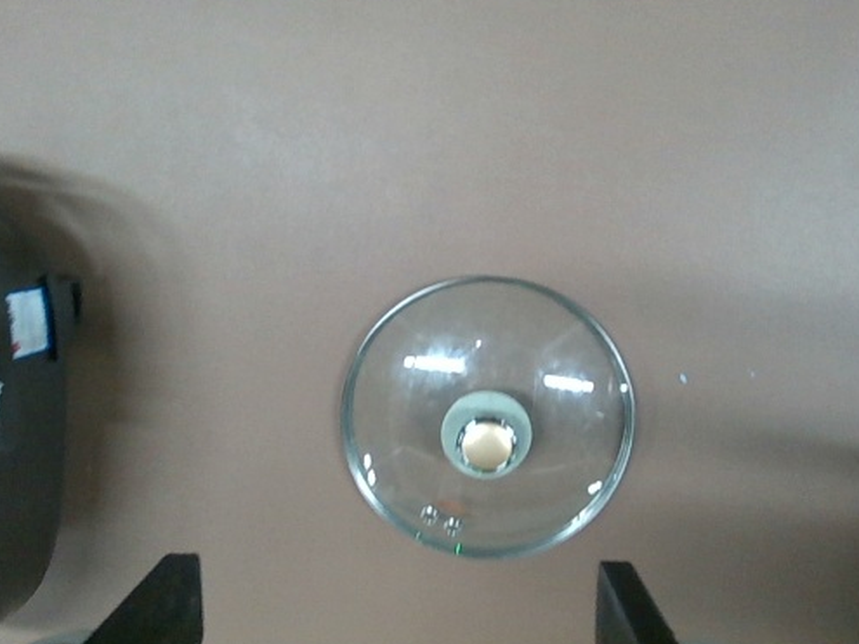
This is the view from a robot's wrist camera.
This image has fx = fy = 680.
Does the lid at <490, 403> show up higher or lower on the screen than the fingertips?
higher
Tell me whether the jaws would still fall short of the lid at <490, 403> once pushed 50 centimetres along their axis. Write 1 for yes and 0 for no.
0
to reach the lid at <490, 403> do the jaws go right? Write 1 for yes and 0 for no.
1
